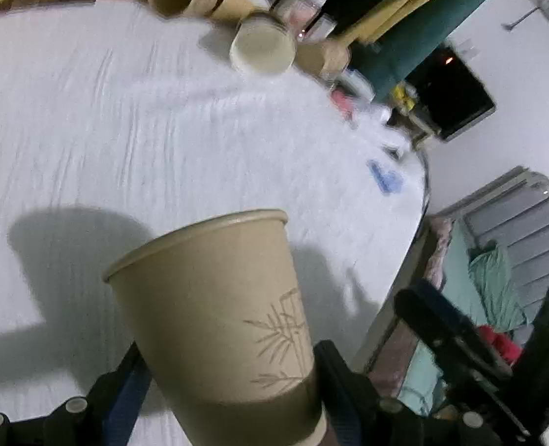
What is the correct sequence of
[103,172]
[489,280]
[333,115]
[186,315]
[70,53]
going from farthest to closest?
[489,280] → [333,115] → [70,53] → [103,172] → [186,315]

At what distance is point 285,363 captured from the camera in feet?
0.271

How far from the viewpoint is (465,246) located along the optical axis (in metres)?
1.861

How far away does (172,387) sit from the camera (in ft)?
0.260

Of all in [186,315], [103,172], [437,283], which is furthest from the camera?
[437,283]

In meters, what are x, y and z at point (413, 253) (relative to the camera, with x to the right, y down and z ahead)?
(0.836, 0.157, 1.665)

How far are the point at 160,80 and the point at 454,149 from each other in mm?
2115

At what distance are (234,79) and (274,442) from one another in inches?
13.30

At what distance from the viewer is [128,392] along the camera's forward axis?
0.239 feet

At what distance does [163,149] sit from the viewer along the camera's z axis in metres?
0.206

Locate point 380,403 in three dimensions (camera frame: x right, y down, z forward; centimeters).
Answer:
(3.1, 4.8, 7.0)

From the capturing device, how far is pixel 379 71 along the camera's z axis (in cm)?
95.6

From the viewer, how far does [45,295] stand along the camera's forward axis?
0.374 ft

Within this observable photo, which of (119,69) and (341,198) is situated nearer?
(119,69)

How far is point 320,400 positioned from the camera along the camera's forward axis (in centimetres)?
9.3

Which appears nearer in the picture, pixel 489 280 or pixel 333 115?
pixel 333 115

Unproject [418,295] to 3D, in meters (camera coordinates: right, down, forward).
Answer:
(0.088, 0.040, 0.163)

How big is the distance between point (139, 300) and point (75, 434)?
1.67 inches

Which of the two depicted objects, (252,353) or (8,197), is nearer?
(252,353)

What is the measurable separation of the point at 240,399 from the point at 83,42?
316mm

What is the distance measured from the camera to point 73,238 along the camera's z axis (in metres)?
0.137

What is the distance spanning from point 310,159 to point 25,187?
269 millimetres

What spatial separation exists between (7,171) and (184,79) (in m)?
0.189
